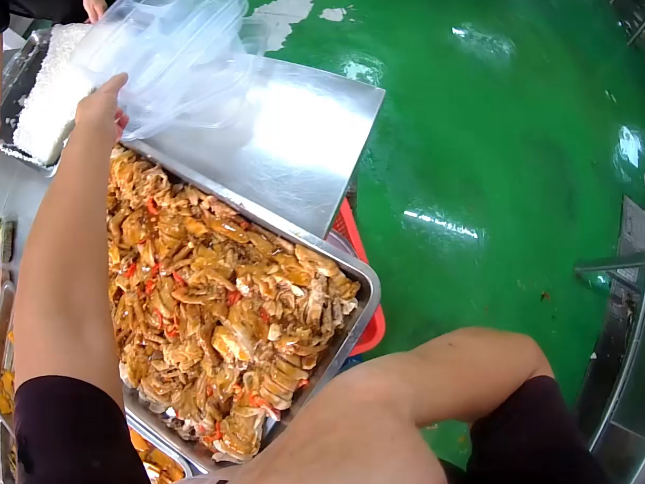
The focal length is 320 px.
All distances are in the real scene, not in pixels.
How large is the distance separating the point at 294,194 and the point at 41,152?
58.0 centimetres

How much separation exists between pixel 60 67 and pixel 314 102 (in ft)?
2.110

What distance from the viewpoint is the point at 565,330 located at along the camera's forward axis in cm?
124.8

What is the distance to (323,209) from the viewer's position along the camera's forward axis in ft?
1.471

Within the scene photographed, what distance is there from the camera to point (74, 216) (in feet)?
0.623

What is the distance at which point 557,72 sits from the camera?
1.479 m

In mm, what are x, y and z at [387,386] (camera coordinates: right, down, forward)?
(28, 61, 126)

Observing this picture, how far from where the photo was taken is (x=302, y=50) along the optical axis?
1463 mm

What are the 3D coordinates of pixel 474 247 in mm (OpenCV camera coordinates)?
(654, 24, 1283)

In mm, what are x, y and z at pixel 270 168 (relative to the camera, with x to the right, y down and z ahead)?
(-77, -109, 470)

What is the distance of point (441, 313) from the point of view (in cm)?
129.4

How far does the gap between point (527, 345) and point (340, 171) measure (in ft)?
1.102

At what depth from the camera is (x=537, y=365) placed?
21.2cm

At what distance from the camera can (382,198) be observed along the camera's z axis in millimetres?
1365

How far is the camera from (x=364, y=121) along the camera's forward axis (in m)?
0.470

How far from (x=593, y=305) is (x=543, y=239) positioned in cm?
53.1

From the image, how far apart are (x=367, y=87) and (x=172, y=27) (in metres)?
0.324

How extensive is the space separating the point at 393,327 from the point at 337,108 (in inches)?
43.00
